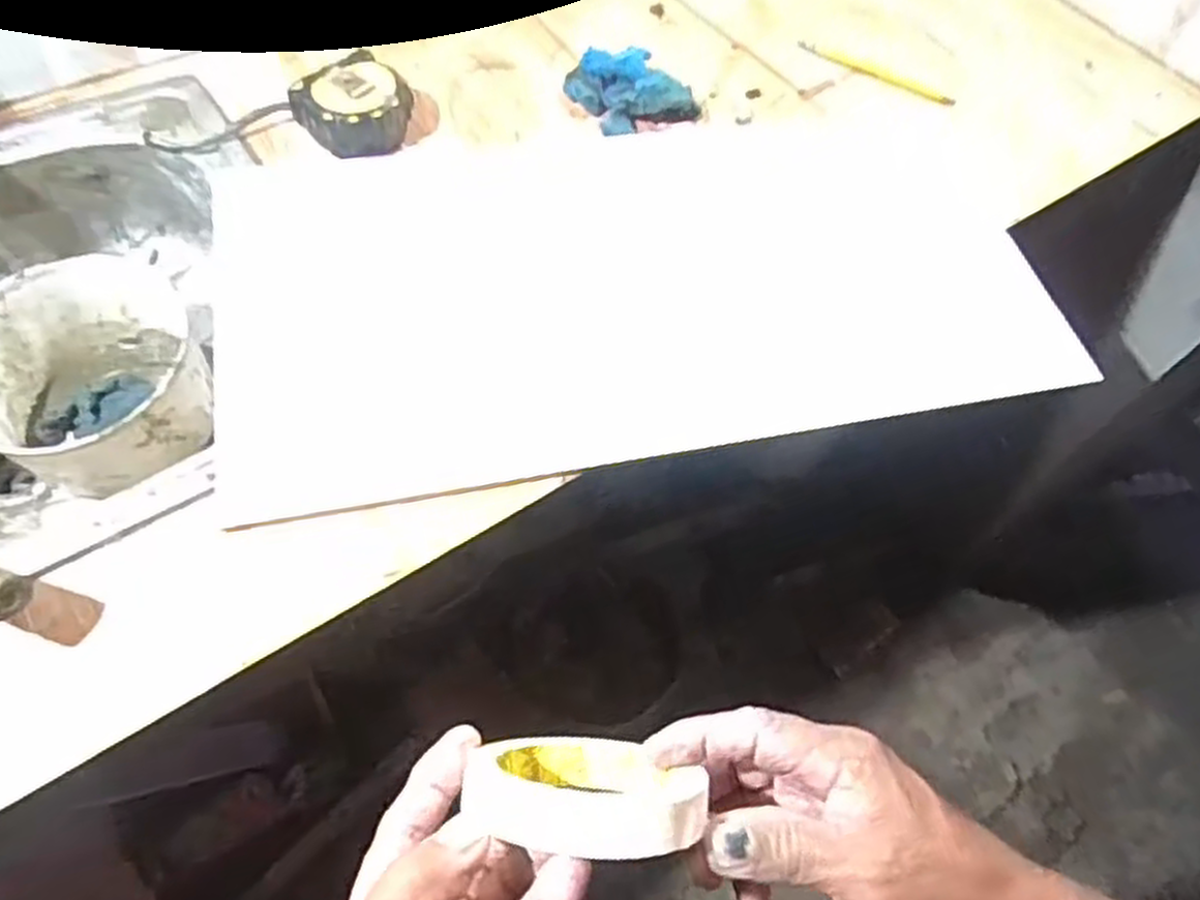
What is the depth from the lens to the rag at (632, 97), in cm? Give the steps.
Edges: (563, 91), (692, 91)
Real size parallel to the image plane ≈ 11.0 cm
Apparent size = 692 − 563 = 129 px
Focal length ≈ 800 px
Depth = focal length × real size ÷ apparent size = 800 × 11.0 ÷ 129 = 68.2 cm
